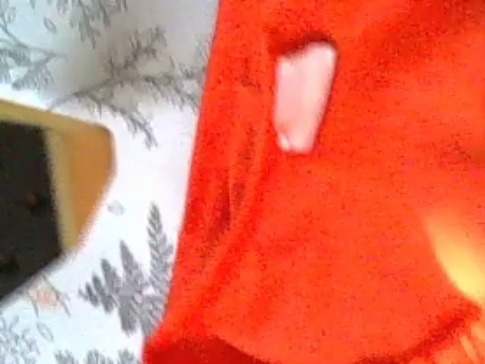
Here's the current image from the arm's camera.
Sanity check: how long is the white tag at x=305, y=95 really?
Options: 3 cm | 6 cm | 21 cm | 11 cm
3 cm

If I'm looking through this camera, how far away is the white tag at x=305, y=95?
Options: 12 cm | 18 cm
18 cm

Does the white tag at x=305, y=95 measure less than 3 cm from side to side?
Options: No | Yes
Yes

